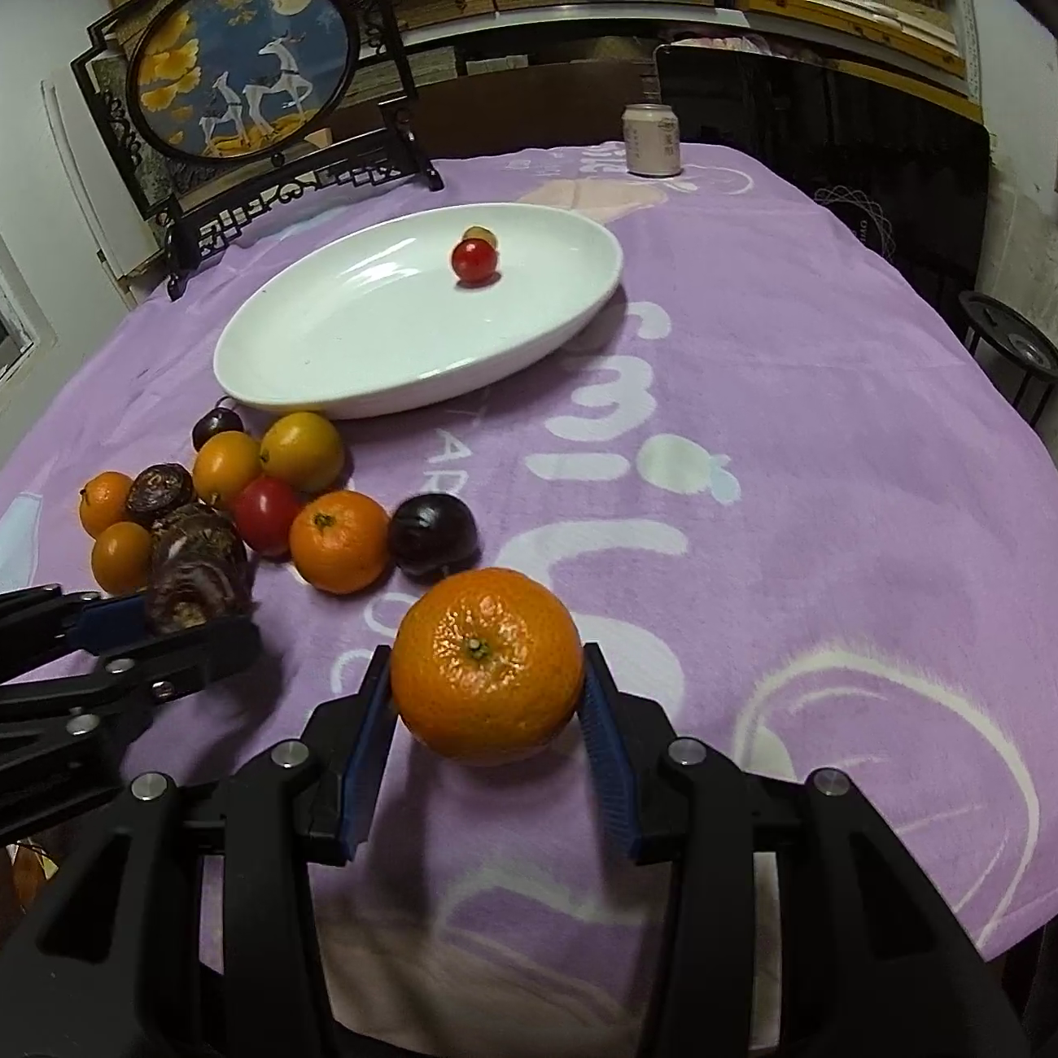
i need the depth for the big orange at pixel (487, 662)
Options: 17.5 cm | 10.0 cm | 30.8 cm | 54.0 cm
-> 10.0 cm
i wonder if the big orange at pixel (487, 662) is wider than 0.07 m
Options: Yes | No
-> No
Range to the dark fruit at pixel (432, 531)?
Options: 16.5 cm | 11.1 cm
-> 16.5 cm
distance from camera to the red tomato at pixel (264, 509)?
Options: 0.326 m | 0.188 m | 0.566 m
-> 0.188 m
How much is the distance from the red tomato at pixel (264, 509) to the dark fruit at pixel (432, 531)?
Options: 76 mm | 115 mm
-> 76 mm
